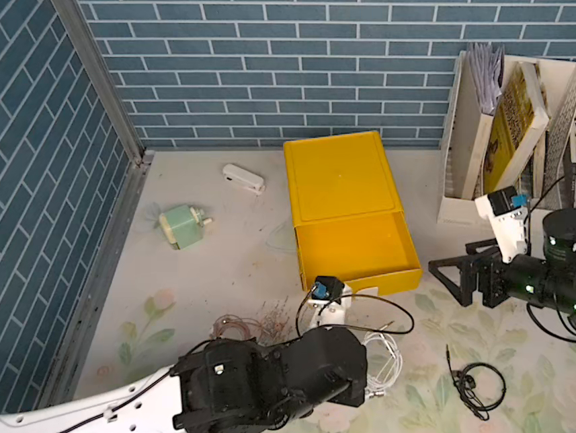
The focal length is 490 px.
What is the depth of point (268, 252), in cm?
106.0
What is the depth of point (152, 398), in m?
0.442
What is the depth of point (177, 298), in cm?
97.8
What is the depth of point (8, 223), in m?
0.804
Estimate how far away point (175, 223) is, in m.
0.995
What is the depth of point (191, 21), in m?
1.003
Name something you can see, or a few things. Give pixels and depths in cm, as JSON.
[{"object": "green manual pencil sharpener", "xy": [183, 224], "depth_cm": 99.7}, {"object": "white stapler", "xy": [233, 174], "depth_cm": 115.1}]
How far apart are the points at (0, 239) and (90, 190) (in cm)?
29.9
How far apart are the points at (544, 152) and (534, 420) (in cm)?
51.4
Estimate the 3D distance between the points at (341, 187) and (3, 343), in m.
0.601
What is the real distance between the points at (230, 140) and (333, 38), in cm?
39.4
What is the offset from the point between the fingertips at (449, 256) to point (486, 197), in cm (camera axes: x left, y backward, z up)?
-3.3, 8.1, 8.6
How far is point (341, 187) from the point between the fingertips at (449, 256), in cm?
24.4
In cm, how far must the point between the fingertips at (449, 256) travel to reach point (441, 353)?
28.1
